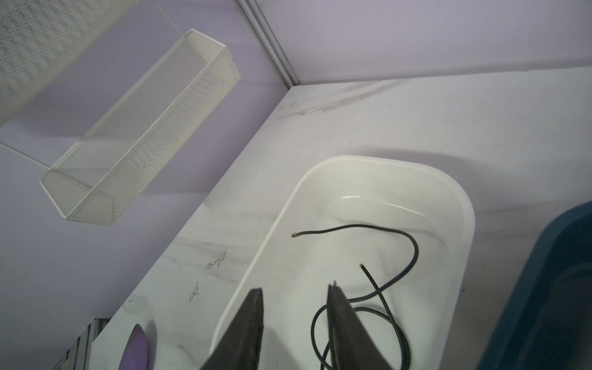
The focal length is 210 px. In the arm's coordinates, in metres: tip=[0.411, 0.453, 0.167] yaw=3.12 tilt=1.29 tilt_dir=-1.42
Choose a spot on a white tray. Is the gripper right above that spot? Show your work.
White tray: at (449, 188)
Going straight down, the gripper lands at: (375, 342)
Gap right in the image ≈ 0.095 m
Gap up in the image ≈ 0.073 m
Image right, in the arm's axes = (cos(yaw), sin(yaw)) = (cos(3.12), sin(3.12)) = (-1.000, 0.022)
Image up, in the arm's axes = (-sin(yaw), cos(yaw)) = (-0.022, -1.000)
Move = gap right × image right + gap up × image up = 0.095 × (-1.000, 0.022) + 0.073 × (-0.022, -1.000) = (-0.097, -0.071) m
Target = tip + move = (0.411, 0.453) + (-0.097, -0.071) = (0.314, 0.382) m
Length of the move = √((-0.097)² + (-0.071)²) = 0.120 m
Lined up (within 0.02 m)? 0.120 ≥ 0.02, so no
